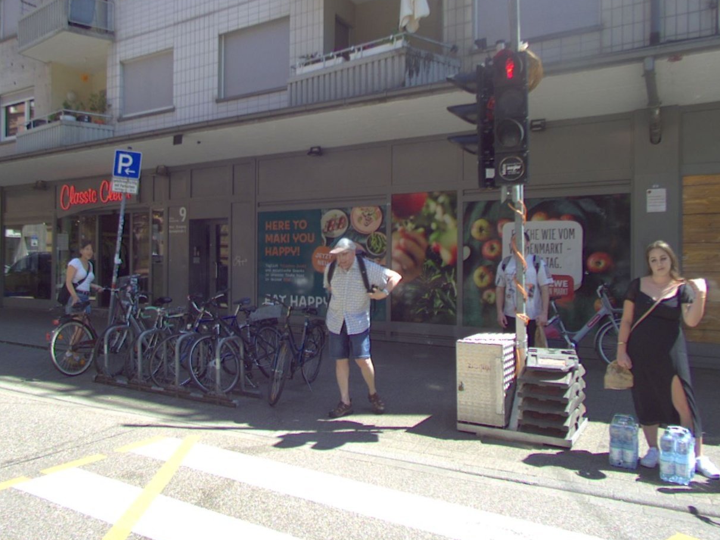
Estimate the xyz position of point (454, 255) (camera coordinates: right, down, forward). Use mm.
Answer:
(1475, -231, 9805)

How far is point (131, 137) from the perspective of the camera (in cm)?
1272

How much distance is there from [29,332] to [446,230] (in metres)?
8.31

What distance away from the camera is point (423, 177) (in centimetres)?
1002

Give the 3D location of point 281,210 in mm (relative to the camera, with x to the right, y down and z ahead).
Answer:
(-1516, -1129, 11340)

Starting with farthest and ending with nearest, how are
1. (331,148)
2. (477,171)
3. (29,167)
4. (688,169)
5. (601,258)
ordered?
(29,167), (331,148), (477,171), (601,258), (688,169)

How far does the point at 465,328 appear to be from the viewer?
9740 millimetres

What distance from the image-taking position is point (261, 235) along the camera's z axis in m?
11.6

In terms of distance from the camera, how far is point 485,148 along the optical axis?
953 cm

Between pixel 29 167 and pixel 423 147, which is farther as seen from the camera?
pixel 29 167

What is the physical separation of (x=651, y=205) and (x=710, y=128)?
1130mm

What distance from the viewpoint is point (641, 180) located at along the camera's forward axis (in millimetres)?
8664

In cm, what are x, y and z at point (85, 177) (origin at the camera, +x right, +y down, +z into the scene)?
(-681, -224, 1397)

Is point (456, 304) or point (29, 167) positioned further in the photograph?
point (29, 167)

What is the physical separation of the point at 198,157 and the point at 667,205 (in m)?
8.09

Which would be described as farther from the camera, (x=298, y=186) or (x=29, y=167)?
(x=29, y=167)

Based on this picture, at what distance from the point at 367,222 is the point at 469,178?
1.89 meters

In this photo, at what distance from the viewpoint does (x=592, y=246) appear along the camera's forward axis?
8.83m

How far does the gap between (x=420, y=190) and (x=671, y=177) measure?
346 centimetres

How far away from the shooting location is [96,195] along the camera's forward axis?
1372 centimetres

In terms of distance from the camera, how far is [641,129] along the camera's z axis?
8590 mm

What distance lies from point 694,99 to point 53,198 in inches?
552

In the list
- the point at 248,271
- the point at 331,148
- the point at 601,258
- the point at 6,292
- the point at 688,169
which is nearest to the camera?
the point at 688,169
